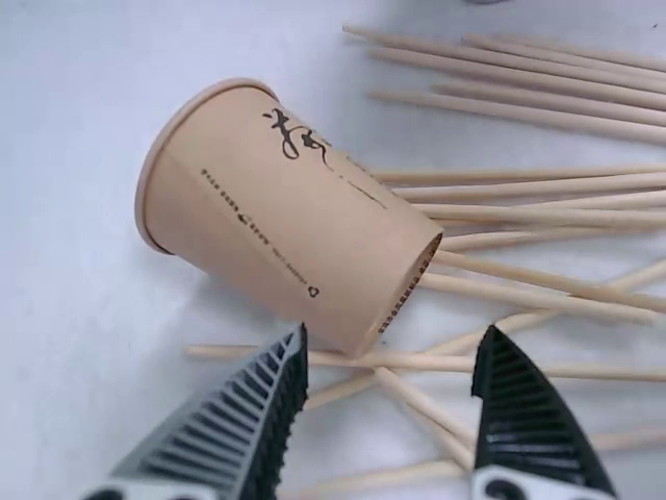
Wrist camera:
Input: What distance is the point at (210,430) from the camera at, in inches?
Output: That's 3 in.
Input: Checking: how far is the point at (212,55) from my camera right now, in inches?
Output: 9 in or so.
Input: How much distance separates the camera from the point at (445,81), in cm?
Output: About 20 cm.
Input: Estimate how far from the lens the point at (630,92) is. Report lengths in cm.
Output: Maybe 18 cm.
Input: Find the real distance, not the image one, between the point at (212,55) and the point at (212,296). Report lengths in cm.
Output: The distance is about 12 cm.
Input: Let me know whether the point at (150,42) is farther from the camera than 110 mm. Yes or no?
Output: yes
